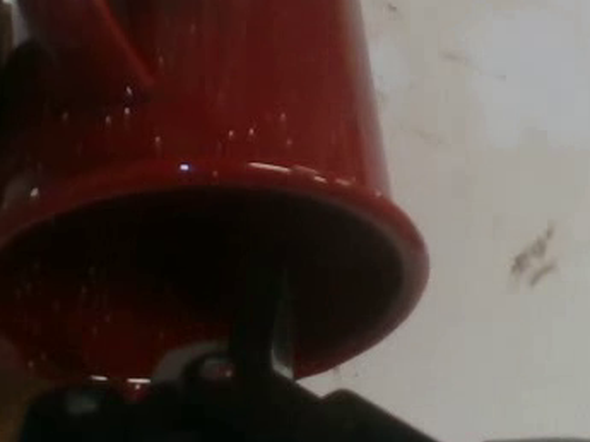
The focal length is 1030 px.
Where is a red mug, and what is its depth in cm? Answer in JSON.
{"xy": [188, 136], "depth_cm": 19.7}
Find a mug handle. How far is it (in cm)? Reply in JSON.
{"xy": [76, 26], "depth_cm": 18.9}
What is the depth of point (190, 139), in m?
0.197
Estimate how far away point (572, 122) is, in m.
0.388
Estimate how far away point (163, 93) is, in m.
0.202
